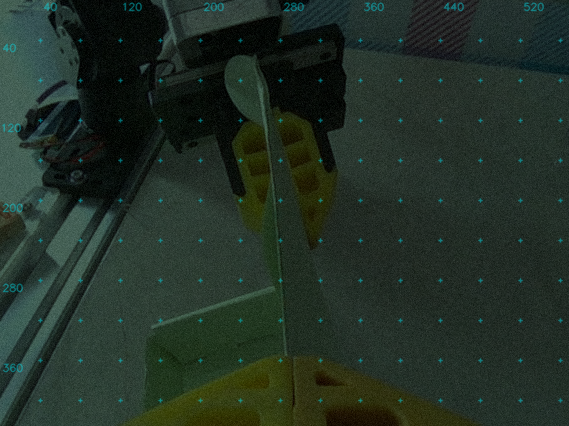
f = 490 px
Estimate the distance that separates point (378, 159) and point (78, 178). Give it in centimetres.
28.7 cm
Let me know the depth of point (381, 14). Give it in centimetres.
69.5 cm
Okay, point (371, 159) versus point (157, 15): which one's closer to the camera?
point (157, 15)
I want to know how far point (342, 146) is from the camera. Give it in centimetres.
51.2 cm
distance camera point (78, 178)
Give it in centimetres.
43.1 cm
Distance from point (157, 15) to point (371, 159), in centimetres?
24.3 cm
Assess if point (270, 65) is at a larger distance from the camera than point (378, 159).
no
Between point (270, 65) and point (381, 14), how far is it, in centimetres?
52.4 cm
